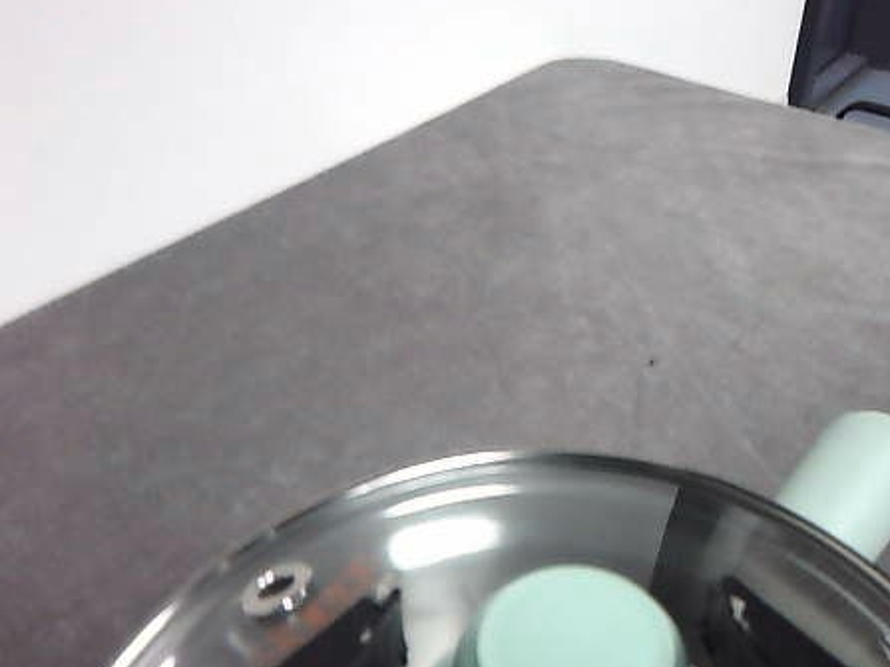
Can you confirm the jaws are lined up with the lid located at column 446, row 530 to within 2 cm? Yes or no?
no

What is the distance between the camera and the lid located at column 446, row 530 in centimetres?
19.2 cm

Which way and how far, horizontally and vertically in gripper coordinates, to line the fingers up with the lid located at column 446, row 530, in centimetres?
2.4 cm to the left, 2.4 cm down

